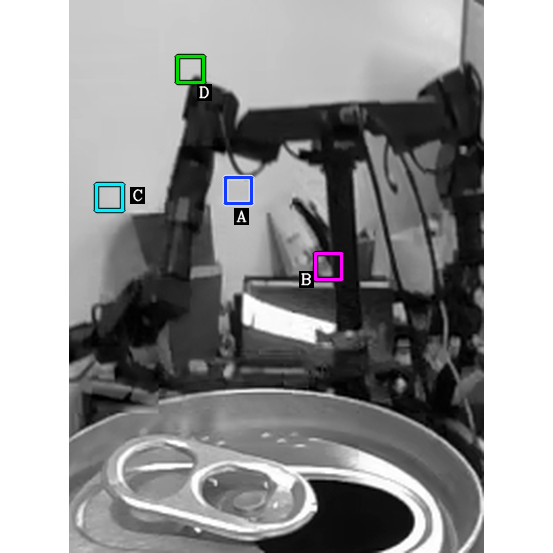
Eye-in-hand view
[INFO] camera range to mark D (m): 2.22
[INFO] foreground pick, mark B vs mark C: mark C
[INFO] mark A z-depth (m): 2.46
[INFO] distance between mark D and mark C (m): 0.47
